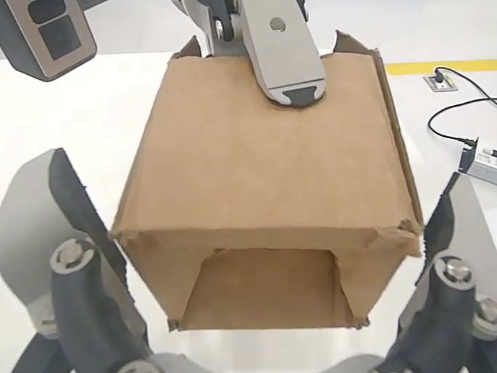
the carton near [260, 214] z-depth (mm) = 92
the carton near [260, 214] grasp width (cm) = 8.3
